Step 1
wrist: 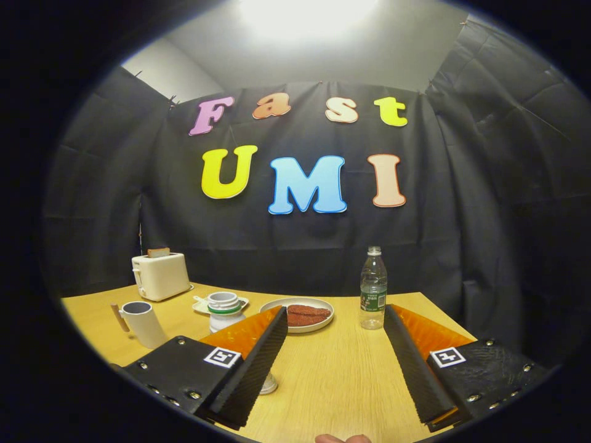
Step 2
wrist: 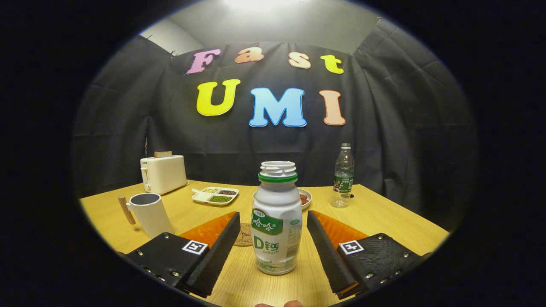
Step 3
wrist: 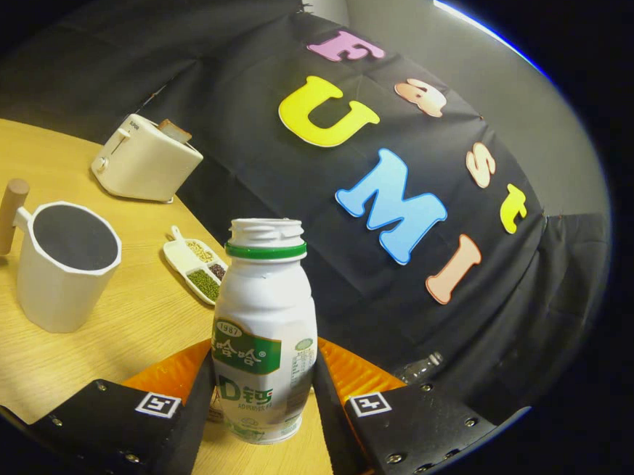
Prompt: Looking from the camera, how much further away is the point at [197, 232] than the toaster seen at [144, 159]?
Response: approx. 233 mm

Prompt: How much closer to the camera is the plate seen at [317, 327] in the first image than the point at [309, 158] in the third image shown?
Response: 359 mm

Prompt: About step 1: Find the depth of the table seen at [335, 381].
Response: approx. 224 mm

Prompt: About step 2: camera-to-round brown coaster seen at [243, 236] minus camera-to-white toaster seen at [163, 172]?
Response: approx. -206 mm

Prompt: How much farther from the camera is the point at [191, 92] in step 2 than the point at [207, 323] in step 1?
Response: 377 mm

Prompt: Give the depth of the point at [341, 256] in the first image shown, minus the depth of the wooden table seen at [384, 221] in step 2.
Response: 607 mm

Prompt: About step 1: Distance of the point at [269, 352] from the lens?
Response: approx. 95 mm

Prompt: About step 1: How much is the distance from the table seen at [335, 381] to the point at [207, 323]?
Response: approx. 391 mm

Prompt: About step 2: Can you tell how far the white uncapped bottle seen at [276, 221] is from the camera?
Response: approx. 118 mm

